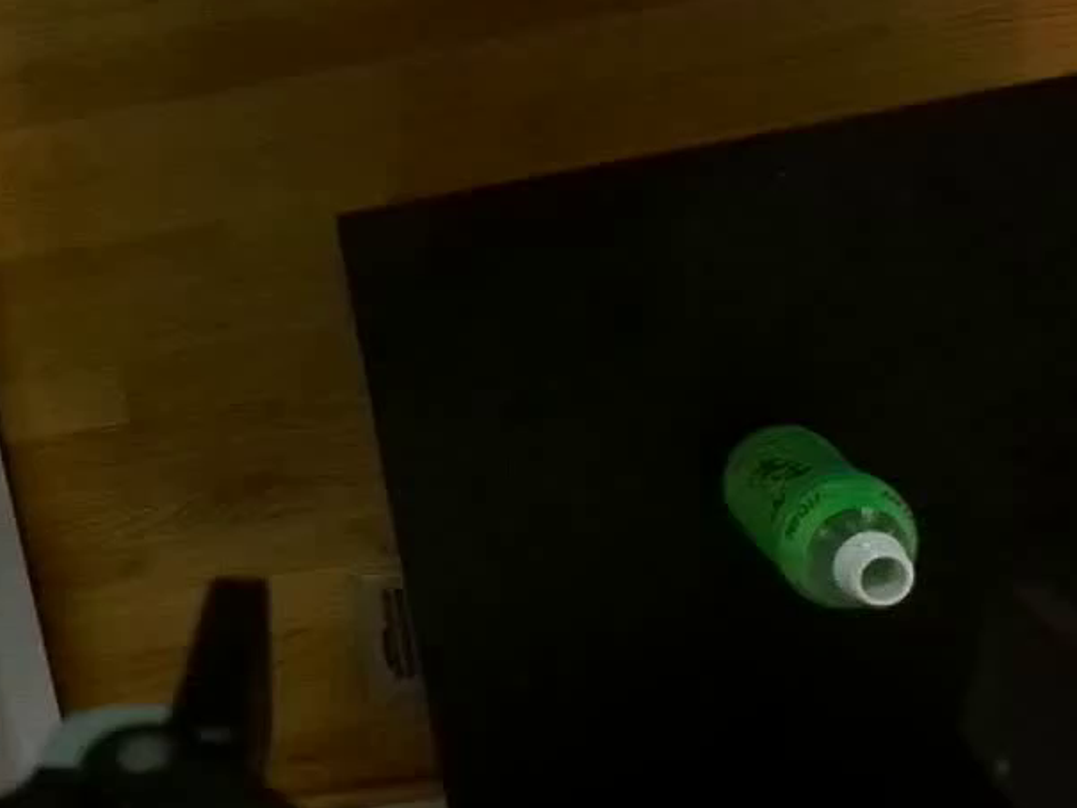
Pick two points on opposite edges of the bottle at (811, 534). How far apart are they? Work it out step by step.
Actual size ≈ 6.2 cm
Edge pixels: (782, 576), (858, 469)
Size in the image = sqrt((858 - 782)^2 + (576 - 469)^2) = 131 px
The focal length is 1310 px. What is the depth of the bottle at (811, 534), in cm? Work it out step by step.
Distance from the camera = focal length * actual size / size in the image = 1310 * 6.2 / 131 = 62.0 cm
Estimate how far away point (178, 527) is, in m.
1.285
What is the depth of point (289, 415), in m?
1.250
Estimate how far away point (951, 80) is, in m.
1.127
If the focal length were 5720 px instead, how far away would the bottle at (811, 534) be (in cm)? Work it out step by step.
Distance from the camera = focal length * actual size / size in the image = 5720 * 6.2 / 131 = 270.7 cm
